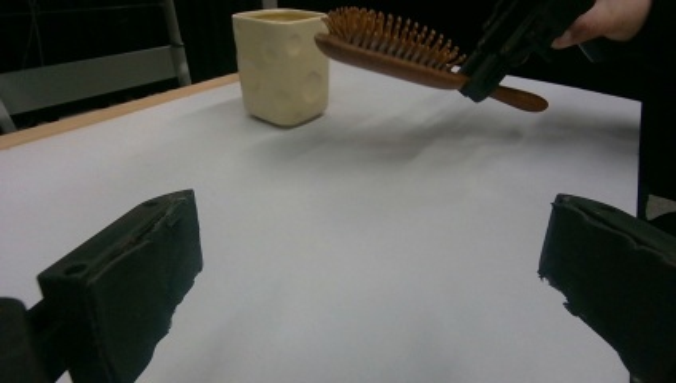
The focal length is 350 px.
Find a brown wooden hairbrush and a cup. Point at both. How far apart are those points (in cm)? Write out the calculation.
Brown wooden hairbrush: at (378, 43), depth ≈ 29.3 cm
Cup: at (282, 64), depth ≈ 34.4 cm
Offset in the image plane ≈ 8.9 cm
Depth offset = 34.4 - 29.3 = 5.1 cm
Total distance = √(offset in the image plane² + depth offset²) = √(8.9² + 5.1²) = 10.3 cm
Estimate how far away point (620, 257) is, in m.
0.068
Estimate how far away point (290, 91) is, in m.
0.362
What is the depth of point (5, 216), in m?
0.252
